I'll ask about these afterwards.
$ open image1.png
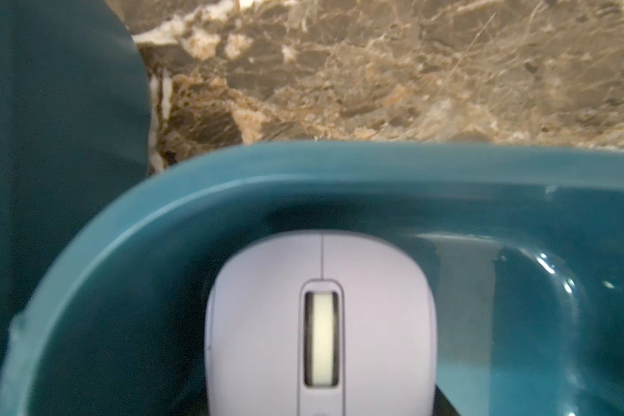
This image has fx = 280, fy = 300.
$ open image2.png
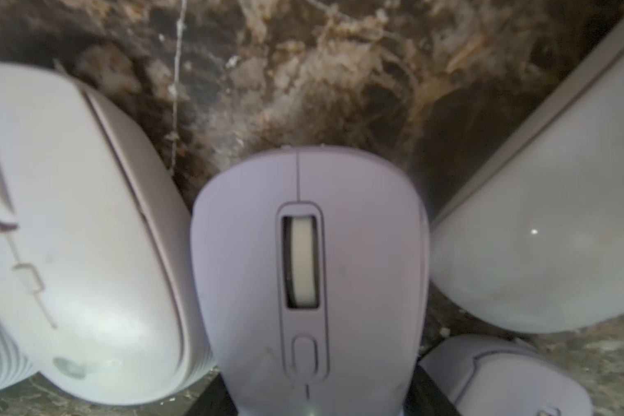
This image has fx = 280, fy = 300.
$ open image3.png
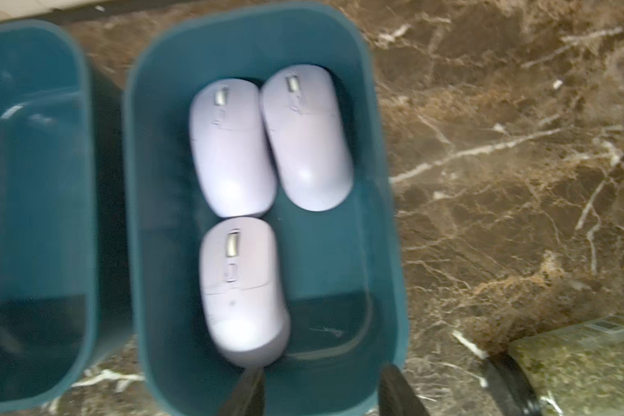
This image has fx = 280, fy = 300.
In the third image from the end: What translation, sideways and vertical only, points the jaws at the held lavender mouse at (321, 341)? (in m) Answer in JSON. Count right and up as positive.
{"right_m": 0.000, "up_m": 0.038}
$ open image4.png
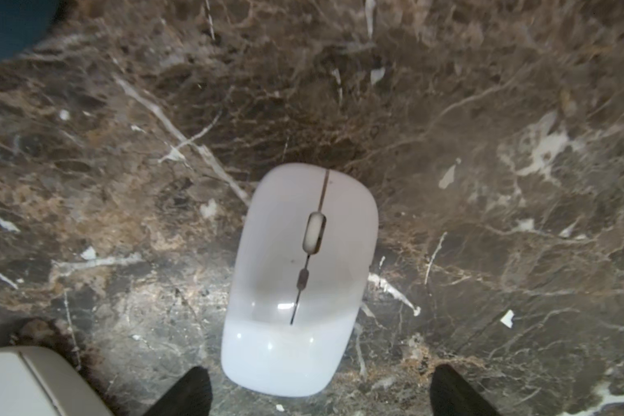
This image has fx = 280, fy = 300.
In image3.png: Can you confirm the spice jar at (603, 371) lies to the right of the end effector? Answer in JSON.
{"result": true}
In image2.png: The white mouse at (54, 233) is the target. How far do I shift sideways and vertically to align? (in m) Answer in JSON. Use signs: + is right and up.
{"right_m": -0.061, "up_m": 0.058}
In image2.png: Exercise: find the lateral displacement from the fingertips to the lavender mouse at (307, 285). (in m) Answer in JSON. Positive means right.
{"right_m": -0.003}
